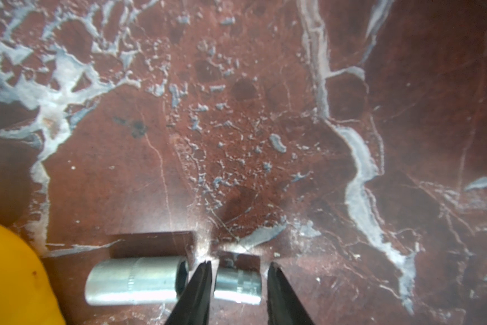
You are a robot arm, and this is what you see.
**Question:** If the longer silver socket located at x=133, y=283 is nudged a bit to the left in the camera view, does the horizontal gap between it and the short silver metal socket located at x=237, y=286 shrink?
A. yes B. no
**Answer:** B

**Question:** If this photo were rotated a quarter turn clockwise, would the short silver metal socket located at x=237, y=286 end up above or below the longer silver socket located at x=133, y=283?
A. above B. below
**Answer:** B

